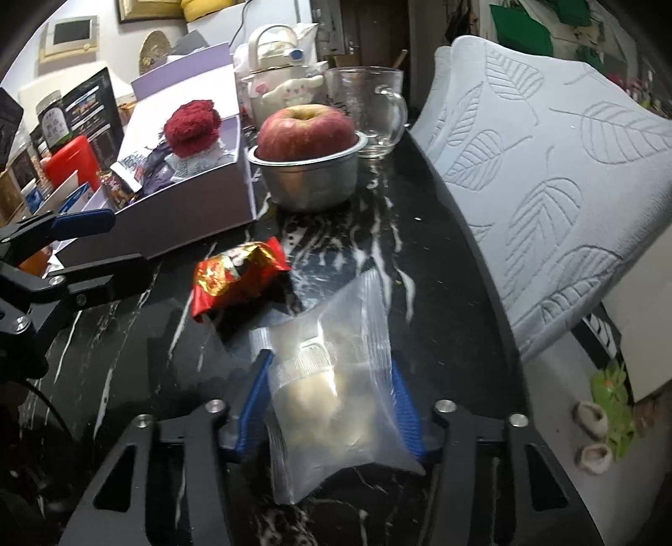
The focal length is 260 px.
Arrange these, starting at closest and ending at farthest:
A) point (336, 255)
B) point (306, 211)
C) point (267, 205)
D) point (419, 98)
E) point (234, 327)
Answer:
point (234, 327) < point (336, 255) < point (306, 211) < point (267, 205) < point (419, 98)

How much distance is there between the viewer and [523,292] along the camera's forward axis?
0.211 m

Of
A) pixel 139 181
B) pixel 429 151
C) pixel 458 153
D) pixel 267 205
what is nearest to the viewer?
pixel 267 205

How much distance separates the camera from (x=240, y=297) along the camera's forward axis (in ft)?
0.471

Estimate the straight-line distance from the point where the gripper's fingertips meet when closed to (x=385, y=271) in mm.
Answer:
67

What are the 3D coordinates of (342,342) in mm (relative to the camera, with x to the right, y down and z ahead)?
(6, 25, 114)

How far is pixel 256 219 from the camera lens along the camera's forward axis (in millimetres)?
213

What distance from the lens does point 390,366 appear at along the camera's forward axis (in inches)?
3.94

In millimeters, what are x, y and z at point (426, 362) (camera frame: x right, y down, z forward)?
(50, 39, 125)

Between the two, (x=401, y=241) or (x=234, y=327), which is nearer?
(x=234, y=327)

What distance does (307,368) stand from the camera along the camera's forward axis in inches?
4.40

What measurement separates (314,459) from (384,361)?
5.5cm

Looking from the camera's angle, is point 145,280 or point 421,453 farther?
point 145,280

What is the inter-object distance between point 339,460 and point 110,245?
245 millimetres

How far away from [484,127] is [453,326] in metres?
0.318

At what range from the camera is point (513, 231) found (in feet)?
0.750

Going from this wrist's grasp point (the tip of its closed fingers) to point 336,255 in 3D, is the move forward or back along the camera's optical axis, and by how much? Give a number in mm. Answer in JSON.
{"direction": "forward", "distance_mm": 47}

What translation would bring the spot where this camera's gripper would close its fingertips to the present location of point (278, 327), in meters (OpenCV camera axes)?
(-0.029, -0.015, 0.005)

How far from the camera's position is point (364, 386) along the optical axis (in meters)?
0.105

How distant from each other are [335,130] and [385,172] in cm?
10.6

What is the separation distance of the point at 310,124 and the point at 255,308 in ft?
0.423

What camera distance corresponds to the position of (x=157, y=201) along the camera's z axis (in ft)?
0.542

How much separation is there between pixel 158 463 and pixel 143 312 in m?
0.148

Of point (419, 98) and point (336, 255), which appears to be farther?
point (419, 98)

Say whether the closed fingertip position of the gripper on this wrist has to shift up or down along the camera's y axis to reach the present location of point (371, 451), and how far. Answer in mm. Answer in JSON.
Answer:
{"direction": "down", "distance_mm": 36}

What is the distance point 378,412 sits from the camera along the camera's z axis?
100 mm

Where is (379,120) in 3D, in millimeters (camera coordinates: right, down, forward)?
(51, -174, 228)
